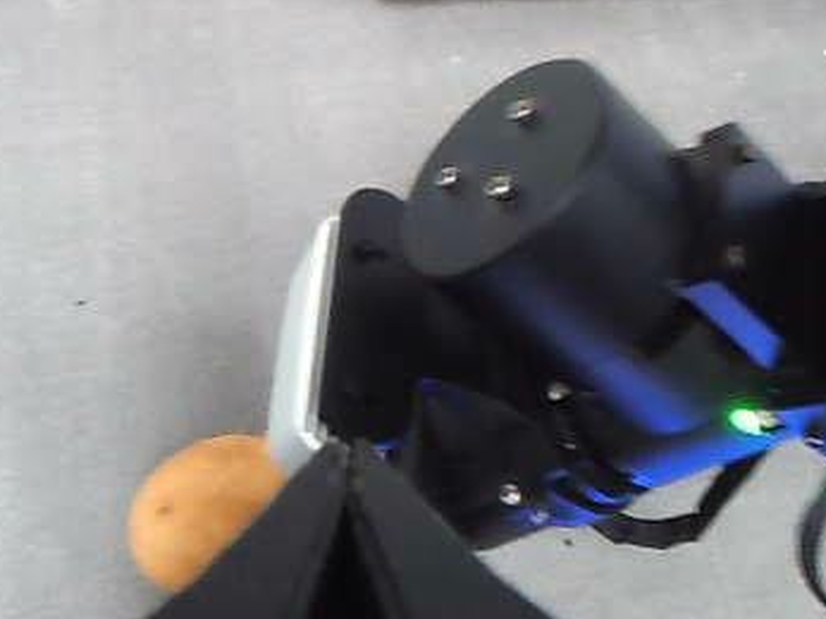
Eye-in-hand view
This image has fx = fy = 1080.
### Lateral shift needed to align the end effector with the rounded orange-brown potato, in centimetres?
5.0 cm to the left, more or less.

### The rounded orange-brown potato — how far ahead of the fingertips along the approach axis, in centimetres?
Estimated 24.2 cm.

